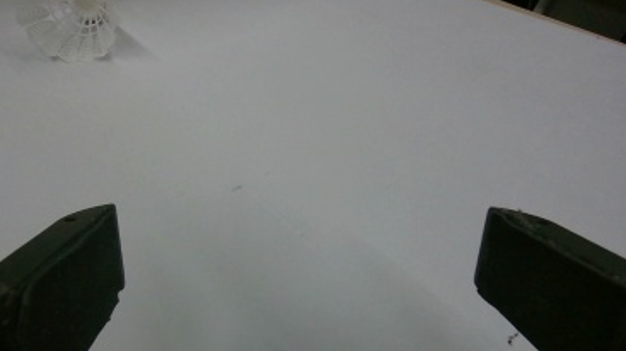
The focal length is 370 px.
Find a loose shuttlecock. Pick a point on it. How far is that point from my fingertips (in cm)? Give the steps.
Where the fingertips would meet: at (296, 223), depth ≈ 11.2 cm
Loose shuttlecock: at (72, 23), depth ≈ 27.1 cm
Ahead = object depth - fingertip depth = 27.1 - 11.2 = 15.9 cm
Right of the fingertips ≈ -15.2 cm
Down from the fingertips ≈ -13.6 cm
Total distance = √(ahead² + right² + down²) = √(15.9² + (-15.2)² + (-13.6)²) = 25.9 cm
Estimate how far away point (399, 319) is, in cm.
15.0
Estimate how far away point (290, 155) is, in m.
0.209
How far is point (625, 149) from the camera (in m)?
0.237
